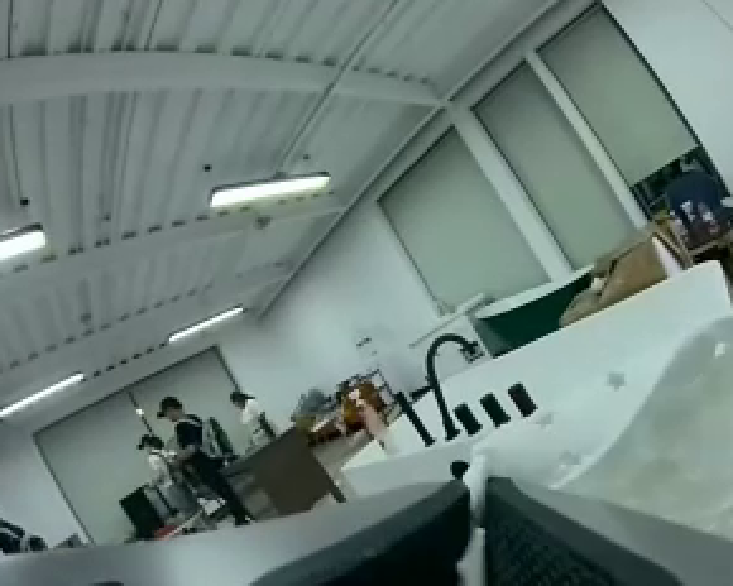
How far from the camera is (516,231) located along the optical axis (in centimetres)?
374.8

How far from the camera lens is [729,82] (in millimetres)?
1882

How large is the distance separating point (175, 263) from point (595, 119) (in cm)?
467.7

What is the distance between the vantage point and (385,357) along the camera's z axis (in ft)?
18.21

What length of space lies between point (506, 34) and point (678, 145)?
6.194ft

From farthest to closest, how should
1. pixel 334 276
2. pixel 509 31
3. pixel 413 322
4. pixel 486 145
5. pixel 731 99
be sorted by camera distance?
pixel 334 276 > pixel 413 322 > pixel 486 145 > pixel 509 31 > pixel 731 99

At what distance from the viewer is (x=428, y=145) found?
420.4 centimetres

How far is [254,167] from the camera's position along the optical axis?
3656 millimetres

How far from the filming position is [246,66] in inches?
92.11

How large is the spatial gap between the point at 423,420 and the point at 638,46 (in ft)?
11.22

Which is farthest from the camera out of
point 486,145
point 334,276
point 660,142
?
point 334,276

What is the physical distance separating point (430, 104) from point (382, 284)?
2396 mm

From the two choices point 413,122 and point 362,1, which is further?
point 413,122

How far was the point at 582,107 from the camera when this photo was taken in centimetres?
295.2

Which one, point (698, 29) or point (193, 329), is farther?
point (193, 329)

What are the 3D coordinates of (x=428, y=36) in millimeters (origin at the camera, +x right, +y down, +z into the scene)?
(413, -2192, 2904)

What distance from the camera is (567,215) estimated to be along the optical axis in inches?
132.18

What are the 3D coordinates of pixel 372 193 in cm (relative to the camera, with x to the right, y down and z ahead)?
(5.3, -127.5, 490.1)

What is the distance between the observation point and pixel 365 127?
12.790 feet

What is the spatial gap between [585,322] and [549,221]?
255.1 centimetres

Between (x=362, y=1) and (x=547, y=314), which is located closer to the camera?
(x=362, y=1)

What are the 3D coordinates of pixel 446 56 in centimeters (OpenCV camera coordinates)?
(64.6, -226.6, 327.5)

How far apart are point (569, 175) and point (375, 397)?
12.153 feet
